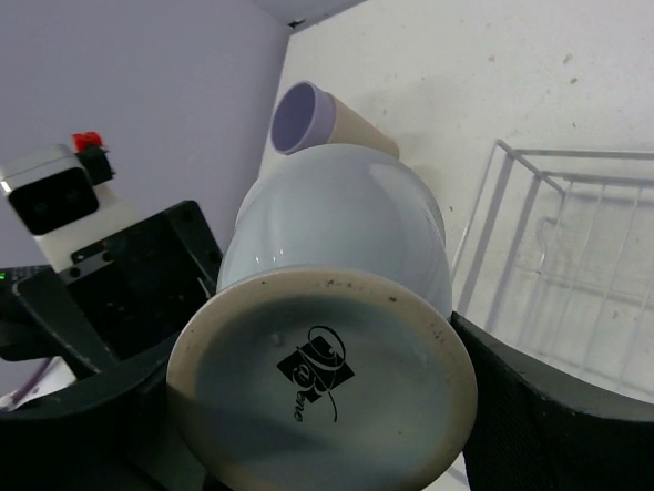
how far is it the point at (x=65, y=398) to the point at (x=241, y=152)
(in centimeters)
83.8

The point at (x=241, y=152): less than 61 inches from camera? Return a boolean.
True

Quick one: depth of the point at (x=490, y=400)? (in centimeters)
9.9

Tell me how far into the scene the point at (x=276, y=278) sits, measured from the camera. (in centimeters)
8.2

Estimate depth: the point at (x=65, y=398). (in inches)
2.8

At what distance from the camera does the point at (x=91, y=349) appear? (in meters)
0.227

